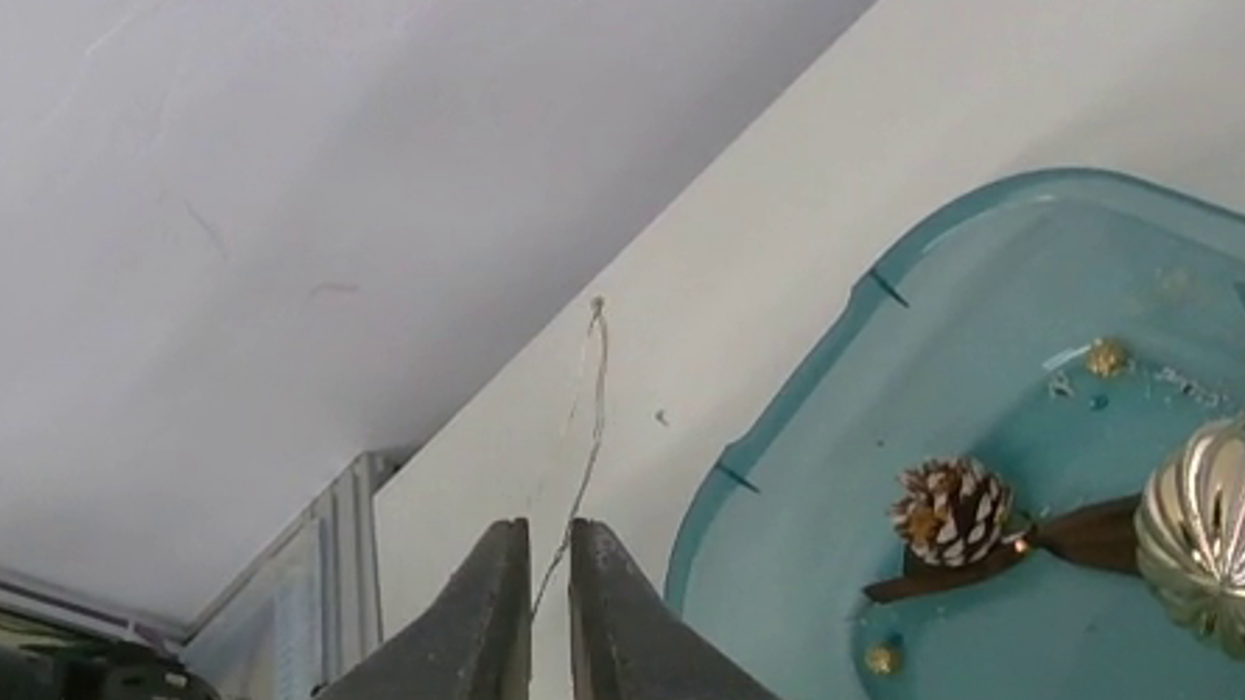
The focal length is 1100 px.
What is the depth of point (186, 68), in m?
0.653
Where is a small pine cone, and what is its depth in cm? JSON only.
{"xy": [952, 511], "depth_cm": 42.2}
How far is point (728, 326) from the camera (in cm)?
62.7
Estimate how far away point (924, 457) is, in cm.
47.9
